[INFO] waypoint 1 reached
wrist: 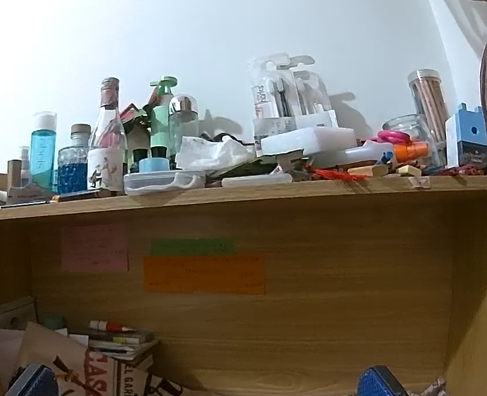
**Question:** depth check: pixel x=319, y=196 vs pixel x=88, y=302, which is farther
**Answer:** pixel x=88, y=302

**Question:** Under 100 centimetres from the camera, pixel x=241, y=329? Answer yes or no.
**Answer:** yes

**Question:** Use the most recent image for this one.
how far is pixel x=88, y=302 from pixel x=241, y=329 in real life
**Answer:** 29 centimetres

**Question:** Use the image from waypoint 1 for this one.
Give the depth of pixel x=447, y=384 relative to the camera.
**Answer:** 45 centimetres

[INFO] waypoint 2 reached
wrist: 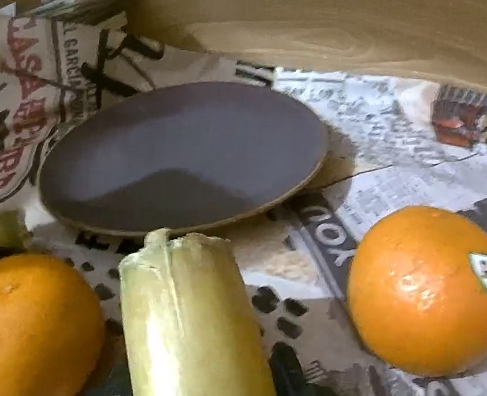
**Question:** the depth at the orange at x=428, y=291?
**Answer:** 10 centimetres

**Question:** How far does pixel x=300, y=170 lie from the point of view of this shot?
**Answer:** 20 centimetres

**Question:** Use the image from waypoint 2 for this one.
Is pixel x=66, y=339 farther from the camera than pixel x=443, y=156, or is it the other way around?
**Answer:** pixel x=443, y=156

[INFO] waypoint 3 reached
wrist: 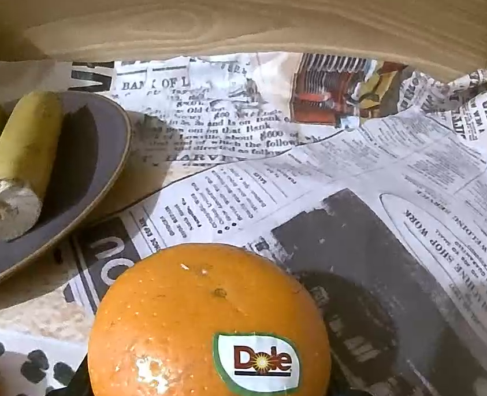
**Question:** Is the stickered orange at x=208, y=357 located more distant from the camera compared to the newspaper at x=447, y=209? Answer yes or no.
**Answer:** no

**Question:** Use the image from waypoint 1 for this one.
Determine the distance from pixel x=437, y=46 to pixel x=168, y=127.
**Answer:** 51 centimetres

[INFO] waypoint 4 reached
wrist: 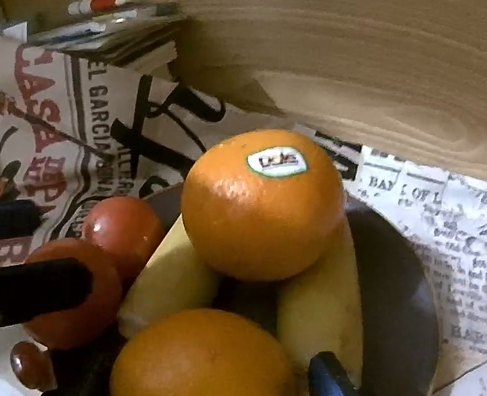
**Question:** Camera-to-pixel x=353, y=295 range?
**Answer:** 14 centimetres

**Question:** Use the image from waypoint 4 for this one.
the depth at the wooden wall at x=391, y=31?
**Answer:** 22 centimetres

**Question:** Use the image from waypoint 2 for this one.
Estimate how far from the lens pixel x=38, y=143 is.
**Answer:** 29 centimetres

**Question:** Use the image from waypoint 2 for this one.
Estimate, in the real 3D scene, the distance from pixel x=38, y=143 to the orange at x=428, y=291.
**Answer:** 32 centimetres

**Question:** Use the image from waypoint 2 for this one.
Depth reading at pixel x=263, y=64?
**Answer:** 37 centimetres

